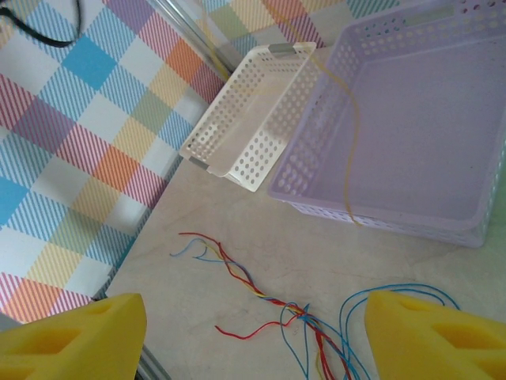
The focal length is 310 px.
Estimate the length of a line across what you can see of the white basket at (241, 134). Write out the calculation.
True size ≈ 29.3 cm
Edge pixels: (215, 174), (300, 44)
Apparent size = sqrt((300 - 215)^2 + (174 - 44)^2) = 155 px
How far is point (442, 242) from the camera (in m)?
0.35
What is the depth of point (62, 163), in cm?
68.8
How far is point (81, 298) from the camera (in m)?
0.76
